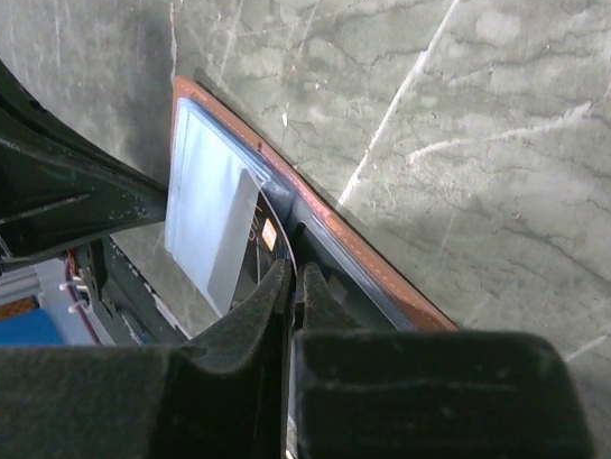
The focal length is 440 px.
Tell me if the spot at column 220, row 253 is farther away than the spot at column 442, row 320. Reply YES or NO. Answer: YES.
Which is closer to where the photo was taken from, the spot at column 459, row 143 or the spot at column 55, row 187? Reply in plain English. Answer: the spot at column 459, row 143
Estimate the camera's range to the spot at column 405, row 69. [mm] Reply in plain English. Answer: It's 115 mm away.
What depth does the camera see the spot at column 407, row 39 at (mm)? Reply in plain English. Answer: Somewhere near 112 mm.
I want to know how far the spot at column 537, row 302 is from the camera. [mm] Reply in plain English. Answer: Approximately 105 mm.
